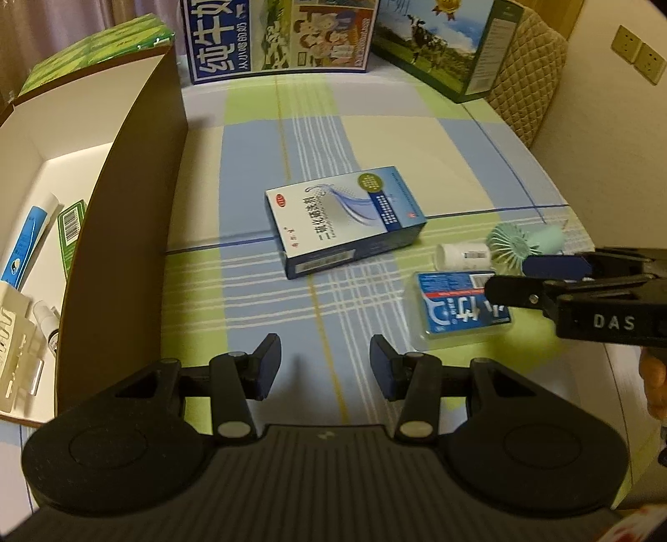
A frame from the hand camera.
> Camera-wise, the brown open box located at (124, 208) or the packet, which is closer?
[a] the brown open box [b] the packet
a
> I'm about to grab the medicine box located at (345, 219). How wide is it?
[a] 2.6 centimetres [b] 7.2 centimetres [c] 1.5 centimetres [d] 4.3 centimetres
b
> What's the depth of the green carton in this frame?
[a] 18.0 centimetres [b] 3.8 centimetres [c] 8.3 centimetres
a
